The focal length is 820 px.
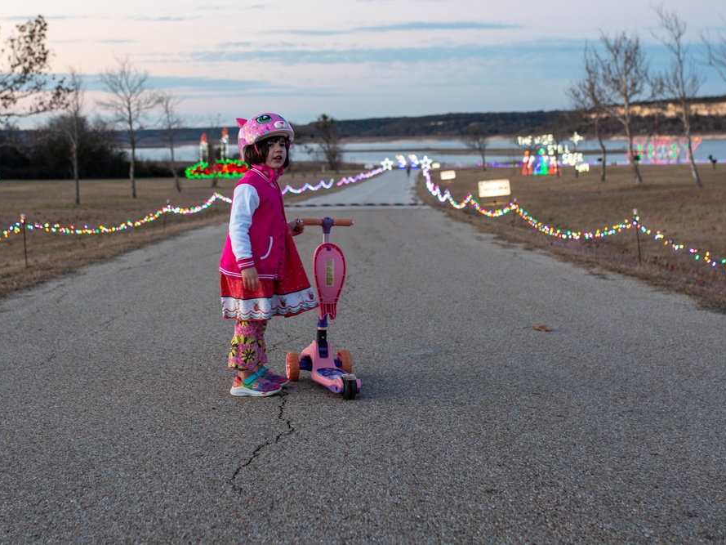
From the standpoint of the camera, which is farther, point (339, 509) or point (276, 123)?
point (276, 123)

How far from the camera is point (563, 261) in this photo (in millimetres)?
12383

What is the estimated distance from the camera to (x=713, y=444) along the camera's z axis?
4301 mm

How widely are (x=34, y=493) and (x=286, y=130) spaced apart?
247 cm

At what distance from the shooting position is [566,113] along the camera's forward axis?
215 feet

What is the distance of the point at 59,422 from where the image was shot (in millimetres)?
4658

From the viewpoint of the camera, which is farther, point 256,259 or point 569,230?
point 569,230

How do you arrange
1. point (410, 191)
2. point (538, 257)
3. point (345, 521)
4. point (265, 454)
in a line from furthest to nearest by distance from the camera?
point (410, 191) → point (538, 257) → point (265, 454) → point (345, 521)

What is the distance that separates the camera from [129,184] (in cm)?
6278

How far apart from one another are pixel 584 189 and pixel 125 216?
2434 centimetres

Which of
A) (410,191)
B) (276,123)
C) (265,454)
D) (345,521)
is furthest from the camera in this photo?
(410,191)

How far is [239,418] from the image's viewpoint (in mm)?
4761

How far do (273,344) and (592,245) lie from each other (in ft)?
41.9

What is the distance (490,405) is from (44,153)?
76841 mm

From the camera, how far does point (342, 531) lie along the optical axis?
10.9ft

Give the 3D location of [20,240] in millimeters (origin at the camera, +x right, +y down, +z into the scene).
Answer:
(-9086, -846, 21575)

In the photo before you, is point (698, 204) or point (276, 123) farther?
point (698, 204)

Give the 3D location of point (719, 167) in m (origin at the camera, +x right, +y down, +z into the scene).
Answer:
(28.47, -8.36, 65.67)

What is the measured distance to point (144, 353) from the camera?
21.0ft

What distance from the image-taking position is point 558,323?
7.59 m

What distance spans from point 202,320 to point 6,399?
2.82 m

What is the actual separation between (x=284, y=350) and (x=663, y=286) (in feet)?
17.1

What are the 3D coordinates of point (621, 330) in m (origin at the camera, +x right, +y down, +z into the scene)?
(2.28, 0.51, 7.24)
